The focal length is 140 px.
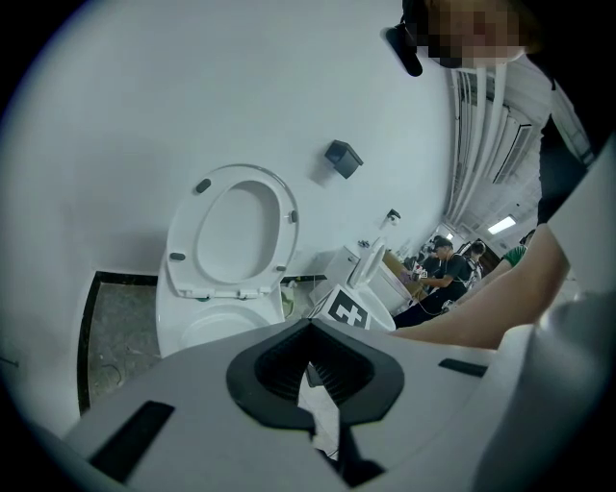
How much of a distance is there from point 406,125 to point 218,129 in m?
1.25

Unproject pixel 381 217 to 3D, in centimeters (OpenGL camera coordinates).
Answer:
(79.5, 30.7, -143.1)

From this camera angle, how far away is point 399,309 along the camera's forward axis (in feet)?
5.57

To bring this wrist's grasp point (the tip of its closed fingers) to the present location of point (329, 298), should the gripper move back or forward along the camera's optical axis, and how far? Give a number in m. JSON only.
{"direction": "forward", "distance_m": 0.056}

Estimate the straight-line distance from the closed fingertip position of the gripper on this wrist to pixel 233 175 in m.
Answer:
0.35

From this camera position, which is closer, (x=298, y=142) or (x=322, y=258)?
(x=298, y=142)

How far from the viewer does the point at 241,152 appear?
1.640 feet

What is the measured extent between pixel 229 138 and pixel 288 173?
0.31m

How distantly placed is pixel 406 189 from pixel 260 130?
5.090 feet

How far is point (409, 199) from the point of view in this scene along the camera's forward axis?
4.997 feet

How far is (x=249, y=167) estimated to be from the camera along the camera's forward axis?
32.5 cm

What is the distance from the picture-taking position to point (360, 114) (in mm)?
611

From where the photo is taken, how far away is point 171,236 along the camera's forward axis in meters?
0.27

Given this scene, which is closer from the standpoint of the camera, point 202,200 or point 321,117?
point 202,200

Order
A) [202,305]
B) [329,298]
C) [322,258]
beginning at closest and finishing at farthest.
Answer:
[329,298] < [202,305] < [322,258]

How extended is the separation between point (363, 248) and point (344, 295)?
3.417 ft

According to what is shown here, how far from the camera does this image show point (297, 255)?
112.2 centimetres

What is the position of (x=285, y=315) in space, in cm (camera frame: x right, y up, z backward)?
(-16.1, -52.3, -102.7)

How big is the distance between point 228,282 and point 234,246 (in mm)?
116

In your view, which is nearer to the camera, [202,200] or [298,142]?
[202,200]

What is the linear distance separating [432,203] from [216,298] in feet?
10.80

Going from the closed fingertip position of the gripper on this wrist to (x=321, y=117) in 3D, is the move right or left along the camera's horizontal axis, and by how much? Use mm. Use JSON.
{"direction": "right", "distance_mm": 63}

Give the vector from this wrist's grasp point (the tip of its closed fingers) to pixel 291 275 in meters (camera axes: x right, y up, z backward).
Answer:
(-0.145, -0.201, -1.145)

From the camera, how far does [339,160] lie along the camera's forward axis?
652mm

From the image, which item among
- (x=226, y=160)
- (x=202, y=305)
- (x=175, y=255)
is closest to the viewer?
(x=175, y=255)

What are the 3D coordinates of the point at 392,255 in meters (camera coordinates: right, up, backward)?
(1.379, -0.141, -2.152)

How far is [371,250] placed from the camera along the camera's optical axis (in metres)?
1.03
